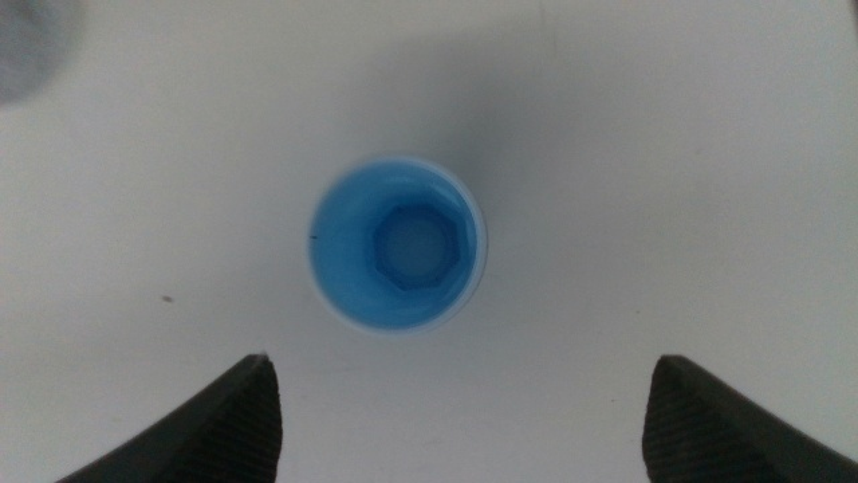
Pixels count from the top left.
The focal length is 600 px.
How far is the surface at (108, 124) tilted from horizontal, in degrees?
0
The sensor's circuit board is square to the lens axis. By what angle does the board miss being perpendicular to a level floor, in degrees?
84
